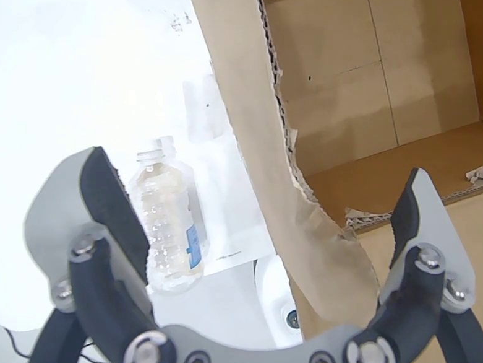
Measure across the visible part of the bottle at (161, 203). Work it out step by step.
Actual size ≈ 19.3 cm
Opposite edges: (150, 142), (179, 292)
Apparent size = sqrt((179 - 150)^2 + (292 - 142)^2) = 153 px
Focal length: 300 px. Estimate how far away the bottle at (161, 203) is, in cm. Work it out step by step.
Distance from the camera = focal length * actual size / apparent size = 300 * 19.3 / 153 = 37.8 cm
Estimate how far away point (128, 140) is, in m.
0.365
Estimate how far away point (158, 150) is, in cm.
36.8
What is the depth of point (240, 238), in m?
0.399
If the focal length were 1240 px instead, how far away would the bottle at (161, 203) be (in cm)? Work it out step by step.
Distance from the camera = focal length * actual size / apparent size = 1240 * 19.3 / 153 = 156.4 cm
